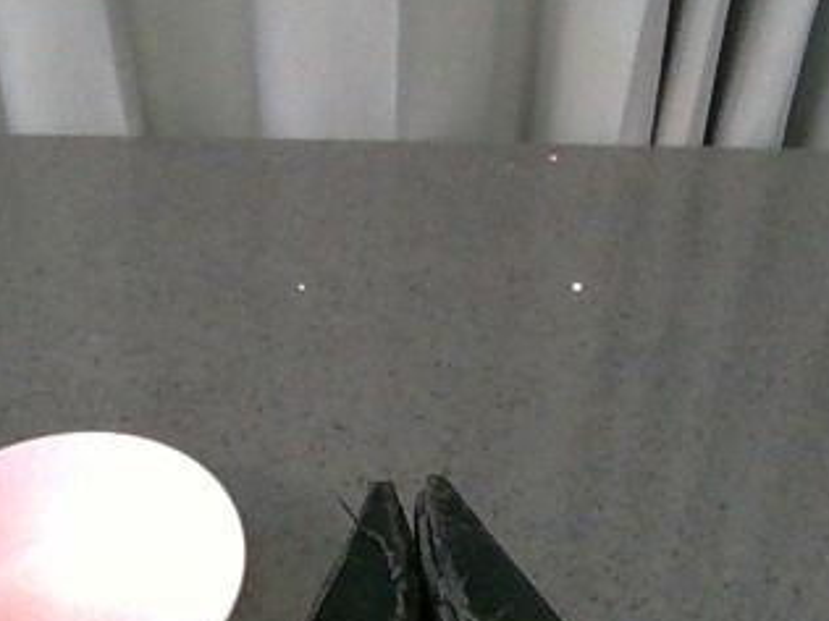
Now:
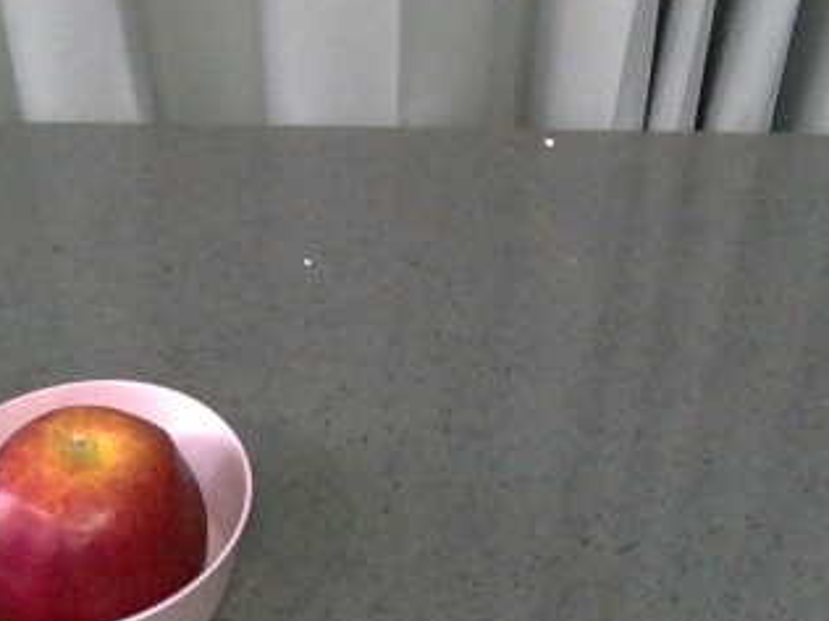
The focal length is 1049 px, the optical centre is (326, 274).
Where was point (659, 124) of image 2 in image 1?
[668, 138]
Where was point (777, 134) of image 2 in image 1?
[790, 150]
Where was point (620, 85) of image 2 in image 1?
[627, 97]
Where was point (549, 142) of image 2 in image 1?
[553, 158]
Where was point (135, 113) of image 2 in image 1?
[123, 126]
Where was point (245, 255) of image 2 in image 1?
[237, 279]
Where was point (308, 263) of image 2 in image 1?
[302, 288]
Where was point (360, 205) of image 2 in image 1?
[357, 225]
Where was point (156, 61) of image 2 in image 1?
[146, 72]
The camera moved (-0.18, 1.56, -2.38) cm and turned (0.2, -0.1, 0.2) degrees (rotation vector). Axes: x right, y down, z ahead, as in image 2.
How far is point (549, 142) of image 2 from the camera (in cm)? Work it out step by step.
Match in image 1: (553, 158)
Lens distortion: small
With the camera's turn undone = (553, 158) rotated by (-0.2, 0.1, -0.2) degrees = (554, 161)
Parallax in y = 161 - 142 = 19 px
Pixels from centre = 161 - 274 = -113 px
Depth = (focal length * move down - pixels from centre * move ahead) / parallax = (1049 * 1.56 - (-113) * (-2.38)) / 19 = (1636.44 - 268.94) / 19 = 1367.5 / 19 = 72.0 cm
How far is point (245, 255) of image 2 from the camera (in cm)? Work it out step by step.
Match in image 1: (237, 279)
Lens distortion: small
With the camera's turn undone = (237, 279) rotated by (-0.2, 0.1, -0.2) degrees = (239, 283)
Parallax in y = 283 - 255 = 28 px
Pixels from centre = 283 - 274 = 9 px
Depth = (focal length * move down - pixels from centre * move ahead) / parallax = (1049 * 1.56 - 9 * (-2.38)) / 28 = (1636.44 - (-21.42)) / 28 = 1657.86 / 28 = 59.2 cm
